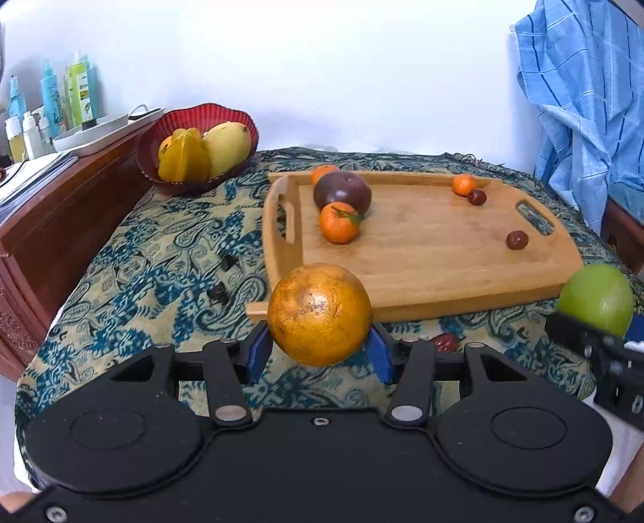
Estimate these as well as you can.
The distance separating the tangerine near 341,220 and the red bowl near 202,117 is roughly 42 cm.
From the image, the width of the tangerine near 341,220 is estimated at 4 cm.
Checking the tangerine near 341,220 against the red bowl near 202,117, the one with less depth is the tangerine.
